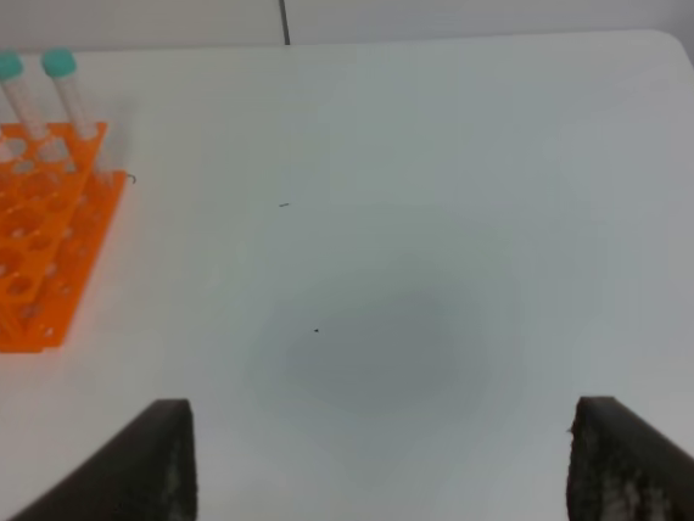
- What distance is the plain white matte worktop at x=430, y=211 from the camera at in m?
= 0.519
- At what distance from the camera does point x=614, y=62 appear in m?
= 0.629
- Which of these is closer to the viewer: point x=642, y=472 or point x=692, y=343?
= point x=642, y=472
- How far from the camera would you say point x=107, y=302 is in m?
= 0.479
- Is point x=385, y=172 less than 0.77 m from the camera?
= yes
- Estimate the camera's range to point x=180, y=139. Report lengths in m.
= 0.587
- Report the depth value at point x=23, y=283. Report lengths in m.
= 0.420
